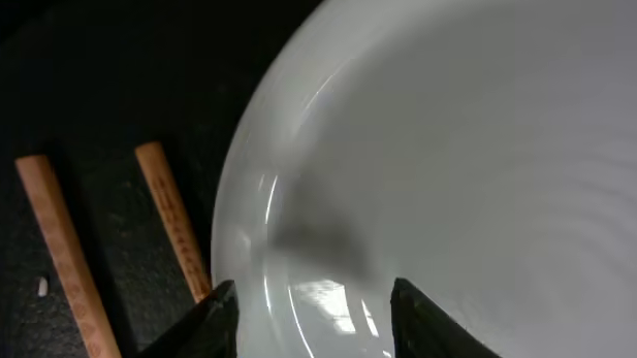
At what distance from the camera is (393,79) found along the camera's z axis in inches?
3.99

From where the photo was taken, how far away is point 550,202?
0.107 meters

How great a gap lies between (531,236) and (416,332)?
62mm

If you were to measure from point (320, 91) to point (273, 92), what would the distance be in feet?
0.046

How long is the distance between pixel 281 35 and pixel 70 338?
0.401 feet

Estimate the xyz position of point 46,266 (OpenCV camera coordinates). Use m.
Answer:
(-0.088, 0.028, 0.107)

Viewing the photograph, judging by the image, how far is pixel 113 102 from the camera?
0.102 metres

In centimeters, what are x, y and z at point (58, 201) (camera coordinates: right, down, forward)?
(-8.0, 0.7, 10.2)

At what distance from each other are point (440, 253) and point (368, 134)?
45 mm

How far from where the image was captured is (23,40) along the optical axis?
0.312 ft

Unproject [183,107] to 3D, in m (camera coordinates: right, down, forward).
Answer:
(-0.042, -0.022, 0.105)

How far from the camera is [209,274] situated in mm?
108

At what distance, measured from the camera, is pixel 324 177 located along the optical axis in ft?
0.342

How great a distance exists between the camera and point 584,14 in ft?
0.327

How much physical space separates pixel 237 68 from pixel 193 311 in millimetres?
71

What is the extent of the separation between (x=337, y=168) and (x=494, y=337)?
78 millimetres

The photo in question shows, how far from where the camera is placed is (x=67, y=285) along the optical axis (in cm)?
10.5

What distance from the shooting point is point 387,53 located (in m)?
0.099
